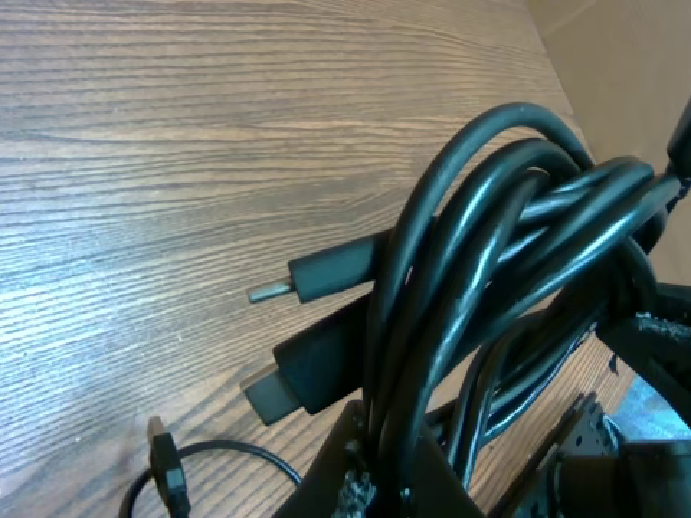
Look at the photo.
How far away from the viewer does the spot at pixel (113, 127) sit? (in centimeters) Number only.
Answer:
29.7
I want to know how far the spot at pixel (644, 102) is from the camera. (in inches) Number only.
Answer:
29.4
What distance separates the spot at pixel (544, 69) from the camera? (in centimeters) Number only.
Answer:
80.4
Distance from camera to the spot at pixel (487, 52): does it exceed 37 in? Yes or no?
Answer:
No.
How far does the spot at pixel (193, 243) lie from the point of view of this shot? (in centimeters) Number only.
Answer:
30.5
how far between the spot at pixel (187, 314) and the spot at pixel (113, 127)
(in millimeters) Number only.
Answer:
123
